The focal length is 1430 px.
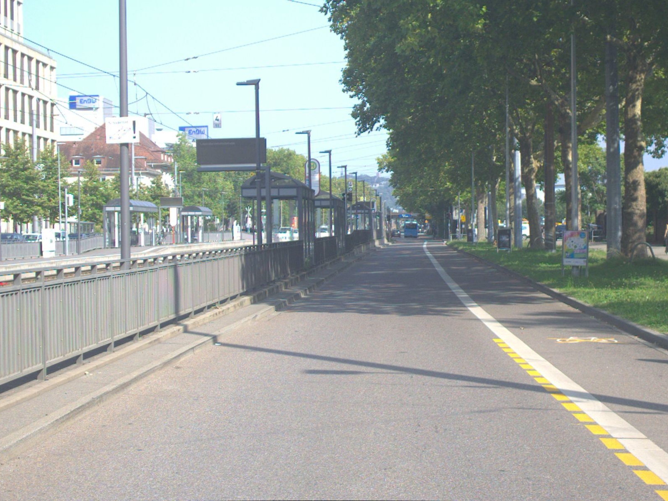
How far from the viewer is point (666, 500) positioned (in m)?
8.59

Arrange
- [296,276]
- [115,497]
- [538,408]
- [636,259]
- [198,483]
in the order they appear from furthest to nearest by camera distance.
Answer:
[636,259], [296,276], [538,408], [198,483], [115,497]

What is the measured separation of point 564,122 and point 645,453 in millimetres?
54310

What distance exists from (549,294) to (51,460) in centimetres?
2402

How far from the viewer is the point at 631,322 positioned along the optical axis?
73.5 feet

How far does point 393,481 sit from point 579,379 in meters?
6.76

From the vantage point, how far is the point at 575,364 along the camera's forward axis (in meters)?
17.1

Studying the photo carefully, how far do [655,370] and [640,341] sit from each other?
3.78m

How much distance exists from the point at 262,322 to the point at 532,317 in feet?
16.7

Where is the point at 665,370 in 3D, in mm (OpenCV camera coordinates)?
(3818, 1380, 16519)

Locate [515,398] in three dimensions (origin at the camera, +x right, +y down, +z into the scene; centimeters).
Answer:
(173, 140, 1362)

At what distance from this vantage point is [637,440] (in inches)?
434

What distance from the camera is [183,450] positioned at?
9.97m

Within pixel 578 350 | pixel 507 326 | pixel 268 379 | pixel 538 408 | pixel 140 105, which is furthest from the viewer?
pixel 507 326

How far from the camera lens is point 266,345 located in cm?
1952

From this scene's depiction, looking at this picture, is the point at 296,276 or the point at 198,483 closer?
the point at 198,483

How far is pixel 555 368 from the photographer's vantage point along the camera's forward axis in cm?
1632

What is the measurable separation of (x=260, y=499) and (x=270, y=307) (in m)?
19.5

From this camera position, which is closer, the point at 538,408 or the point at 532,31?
the point at 538,408

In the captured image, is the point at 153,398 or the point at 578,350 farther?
the point at 578,350

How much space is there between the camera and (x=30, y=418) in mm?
10829

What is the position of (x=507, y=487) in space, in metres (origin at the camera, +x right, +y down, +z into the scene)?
(1.07, 1.46, 8.88)

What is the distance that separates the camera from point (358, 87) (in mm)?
68886
